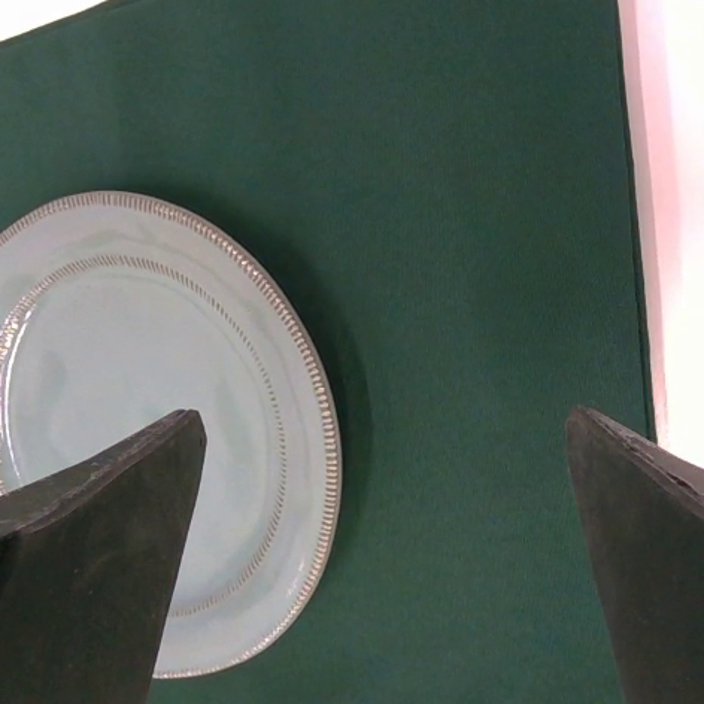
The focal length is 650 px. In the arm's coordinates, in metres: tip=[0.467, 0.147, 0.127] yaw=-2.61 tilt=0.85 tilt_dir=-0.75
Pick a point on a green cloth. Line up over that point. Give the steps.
Green cloth: pixel (384, 129)
Where the gripper would land: (470, 370)
Offset right in the image ≈ -0.034 m
Offset up in the image ≈ 0.094 m
Image right, in the arm's axes = (cos(yaw), sin(yaw)) = (cos(-2.61), sin(-2.61)) = (-0.862, -0.507)
Image up, in the arm's axes = (-sin(yaw), cos(yaw)) = (0.507, -0.862)
Move = offset right × image right + offset up × image up = -0.034 × (-0.862, -0.507) + 0.094 × (0.507, -0.862) = (0.077, -0.064) m
New position = tip + move = (0.467, 0.147) + (0.077, -0.064) = (0.544, 0.083) m
Distance to move = √(0.077² + (-0.064)²) = 0.100 m
Lined up already (within 0.02 m)? 0.100 ≥ 0.02, so no
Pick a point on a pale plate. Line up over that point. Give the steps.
Pale plate: pixel (124, 322)
Where the gripper would land: (470, 370)
Offset right in the image ≈ -0.159 m
Offset up in the image ≈ 0.018 m
Image right, in the arm's axes = (cos(yaw), sin(yaw)) = (cos(-2.61), sin(-2.61)) = (-0.862, -0.507)
Image up, in the arm's axes = (-sin(yaw), cos(yaw)) = (0.507, -0.862)
Move = offset right × image right + offset up × image up = -0.159 × (-0.862, -0.507) + 0.018 × (0.507, -0.862) = (0.146, 0.065) m
New position = tip + move = (0.467, 0.147) + (0.146, 0.065) = (0.613, 0.212) m
Distance to move = √(0.146² + 0.065²) = 0.160 m
Lined up already (within 0.02 m)? 0.160 ≥ 0.02, so no
